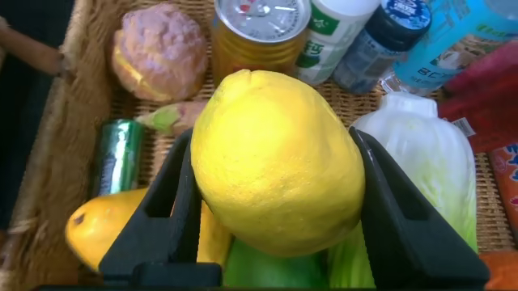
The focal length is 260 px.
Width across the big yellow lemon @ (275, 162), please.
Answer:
approx. 3.0 inches
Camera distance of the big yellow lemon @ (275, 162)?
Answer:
approx. 3.3 inches
